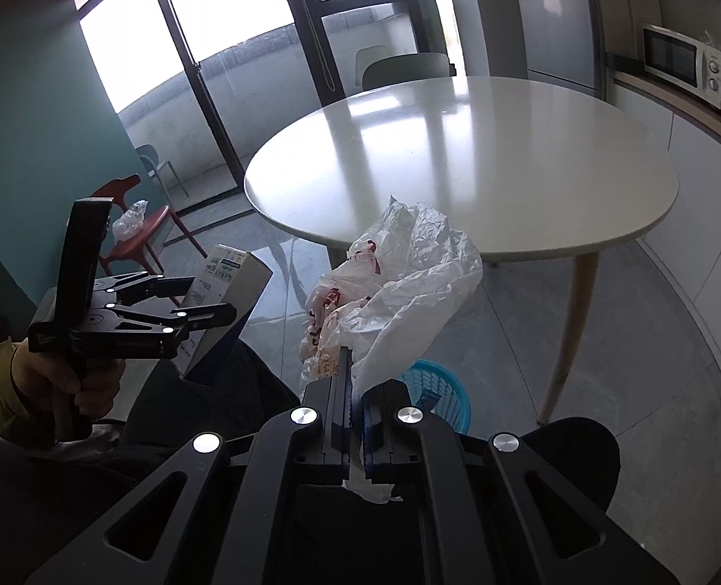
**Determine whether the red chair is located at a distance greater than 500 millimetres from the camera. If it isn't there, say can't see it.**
yep

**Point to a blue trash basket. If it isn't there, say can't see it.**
(x=443, y=400)

